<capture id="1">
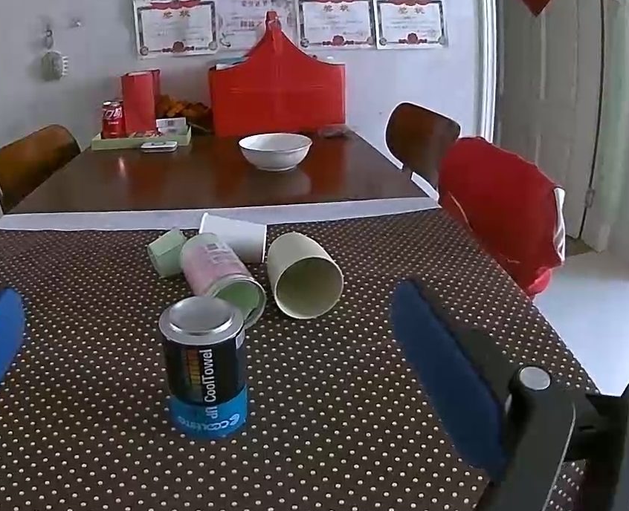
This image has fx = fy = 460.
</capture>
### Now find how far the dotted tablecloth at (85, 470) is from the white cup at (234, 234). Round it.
I'd say 37 centimeters.

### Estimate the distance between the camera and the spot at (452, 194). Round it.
Roughly 101 centimeters.

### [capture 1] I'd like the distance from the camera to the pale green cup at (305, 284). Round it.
About 55 centimeters.

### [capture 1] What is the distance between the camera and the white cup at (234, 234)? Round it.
I'd estimate 60 centimeters.

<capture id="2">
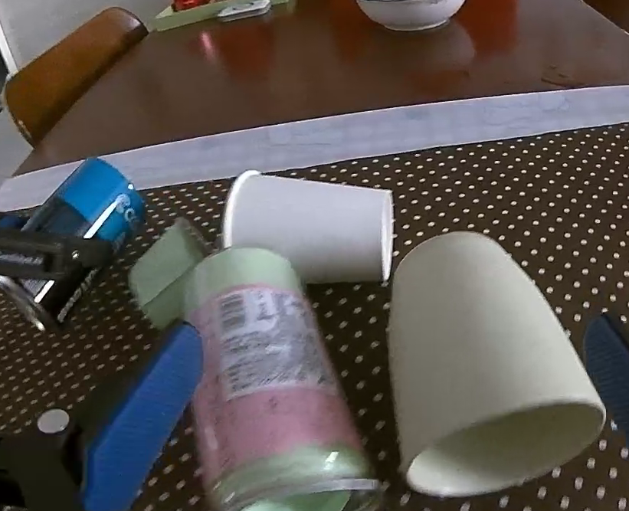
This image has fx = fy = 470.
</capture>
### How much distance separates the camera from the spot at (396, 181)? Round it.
The depth is 35 centimeters.

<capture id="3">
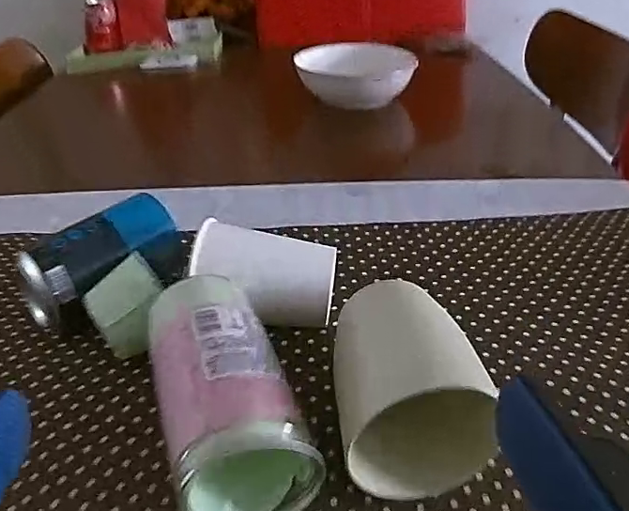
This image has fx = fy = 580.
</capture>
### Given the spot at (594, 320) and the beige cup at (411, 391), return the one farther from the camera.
The spot at (594, 320), it's more distant.

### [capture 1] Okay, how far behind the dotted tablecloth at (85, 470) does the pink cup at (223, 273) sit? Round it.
Just about 17 centimeters.

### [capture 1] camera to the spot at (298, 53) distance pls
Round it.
The depth is 126 centimeters.

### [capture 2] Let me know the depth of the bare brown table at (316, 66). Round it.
Around 55 centimeters.

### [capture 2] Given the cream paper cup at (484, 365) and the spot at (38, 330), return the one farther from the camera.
The spot at (38, 330) sits farther back.

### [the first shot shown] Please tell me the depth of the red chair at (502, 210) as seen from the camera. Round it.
It's 82 centimeters away.

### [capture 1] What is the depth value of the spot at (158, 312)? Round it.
It's 53 centimeters away.

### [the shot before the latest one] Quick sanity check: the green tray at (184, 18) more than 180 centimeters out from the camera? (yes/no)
No.

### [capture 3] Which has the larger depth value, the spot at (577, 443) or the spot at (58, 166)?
The spot at (58, 166) sits farther back.

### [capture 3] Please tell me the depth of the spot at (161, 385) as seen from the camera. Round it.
Maybe 28 centimeters.

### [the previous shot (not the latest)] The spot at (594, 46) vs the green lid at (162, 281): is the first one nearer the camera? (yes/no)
No.

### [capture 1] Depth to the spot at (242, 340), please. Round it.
Looks like 35 centimeters.

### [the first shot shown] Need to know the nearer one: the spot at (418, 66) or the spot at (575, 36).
It's the spot at (418, 66).

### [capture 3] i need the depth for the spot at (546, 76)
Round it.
It's about 103 centimeters away.

